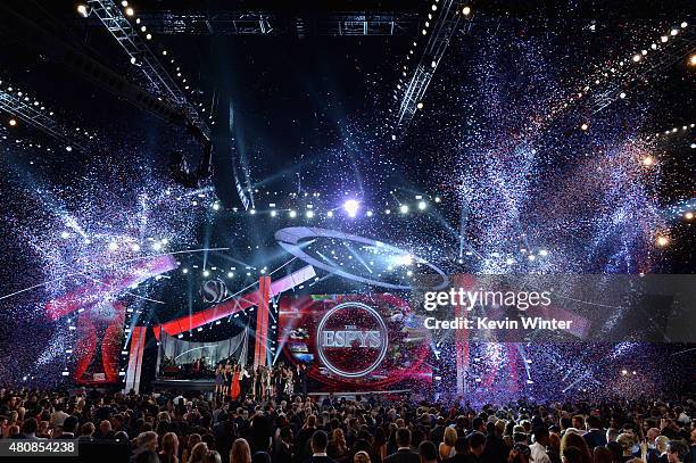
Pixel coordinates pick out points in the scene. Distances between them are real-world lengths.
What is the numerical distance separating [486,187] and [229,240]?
32.0 ft

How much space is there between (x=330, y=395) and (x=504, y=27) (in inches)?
500

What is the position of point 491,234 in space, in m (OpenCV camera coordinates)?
(5.74, 0.14, 19.56)

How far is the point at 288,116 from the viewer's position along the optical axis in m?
14.7

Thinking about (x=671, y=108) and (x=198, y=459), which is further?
(x=671, y=108)

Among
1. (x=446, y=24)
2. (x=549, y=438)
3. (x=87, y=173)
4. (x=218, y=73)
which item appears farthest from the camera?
(x=87, y=173)

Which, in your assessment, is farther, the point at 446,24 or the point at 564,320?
the point at 564,320

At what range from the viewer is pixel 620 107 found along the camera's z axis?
13.0m

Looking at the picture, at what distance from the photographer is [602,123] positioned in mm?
13883

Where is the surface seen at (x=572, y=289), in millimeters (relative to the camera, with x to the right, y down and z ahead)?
(8557, 2210, 18688)

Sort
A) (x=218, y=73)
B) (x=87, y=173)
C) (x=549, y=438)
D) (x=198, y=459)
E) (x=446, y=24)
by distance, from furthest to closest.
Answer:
(x=87, y=173) → (x=218, y=73) → (x=446, y=24) → (x=549, y=438) → (x=198, y=459)

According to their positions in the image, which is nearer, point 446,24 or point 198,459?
point 198,459

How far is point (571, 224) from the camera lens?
65.0ft

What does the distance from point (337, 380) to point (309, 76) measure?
36.5ft

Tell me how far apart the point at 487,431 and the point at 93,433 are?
4920mm

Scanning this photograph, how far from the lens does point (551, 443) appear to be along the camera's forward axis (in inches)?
217

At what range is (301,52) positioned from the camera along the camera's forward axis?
11.8 meters

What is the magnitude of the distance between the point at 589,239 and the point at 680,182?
15.7 feet

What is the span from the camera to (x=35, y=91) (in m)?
12.1

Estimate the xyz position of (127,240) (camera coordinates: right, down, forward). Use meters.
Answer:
(-8.66, 0.36, 19.30)

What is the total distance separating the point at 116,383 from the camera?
61.8 feet

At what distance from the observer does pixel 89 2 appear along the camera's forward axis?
30.0ft

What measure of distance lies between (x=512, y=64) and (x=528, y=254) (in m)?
10.3
